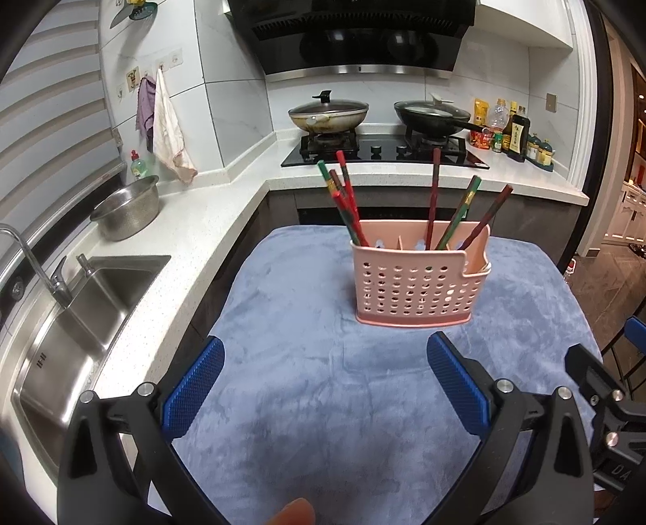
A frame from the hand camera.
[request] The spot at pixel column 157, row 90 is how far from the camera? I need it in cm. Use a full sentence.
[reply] The spot at pixel column 157, row 90 has a depth from the camera of 51.5 centimetres.
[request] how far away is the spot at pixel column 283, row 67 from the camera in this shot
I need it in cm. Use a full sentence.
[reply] The estimated depth of the spot at pixel column 283, row 67 from the camera is 86.6 centimetres.
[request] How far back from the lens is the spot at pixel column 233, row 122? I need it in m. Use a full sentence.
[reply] The z-distance from the camera to the spot at pixel column 233, row 122 is 0.750 metres.
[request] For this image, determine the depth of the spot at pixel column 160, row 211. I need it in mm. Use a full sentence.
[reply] The camera sees the spot at pixel column 160, row 211 at a depth of 681 millimetres.
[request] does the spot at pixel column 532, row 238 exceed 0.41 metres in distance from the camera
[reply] Yes.
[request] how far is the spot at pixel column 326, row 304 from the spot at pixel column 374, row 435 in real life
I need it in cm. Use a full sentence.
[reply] The 3D distance between the spot at pixel column 374, row 435 and the spot at pixel column 326, row 304 comes to 22.3 centimetres.
